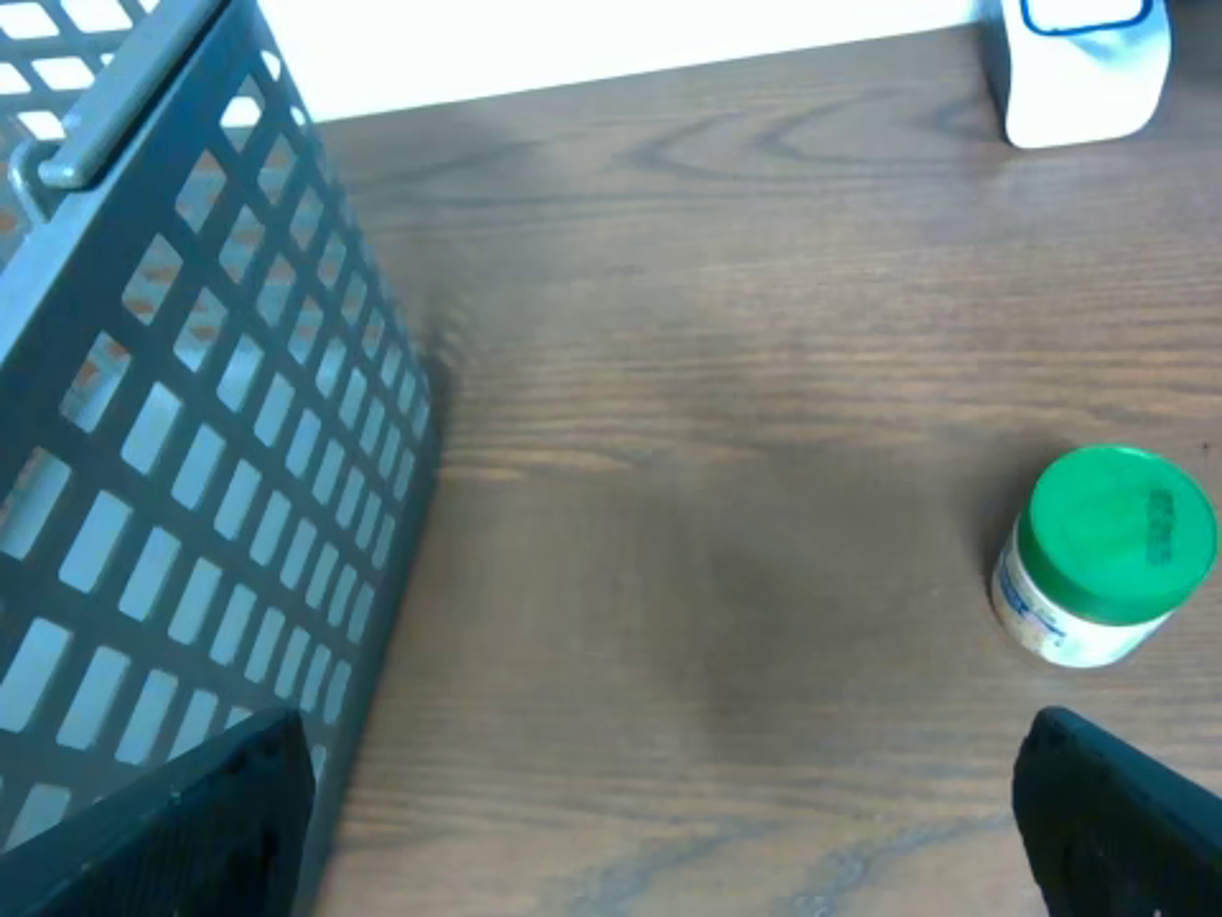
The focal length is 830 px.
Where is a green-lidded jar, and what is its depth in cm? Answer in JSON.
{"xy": [1106, 559], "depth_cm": 29.6}
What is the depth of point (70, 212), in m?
0.199
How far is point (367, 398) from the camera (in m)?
0.366
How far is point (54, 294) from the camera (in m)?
0.191
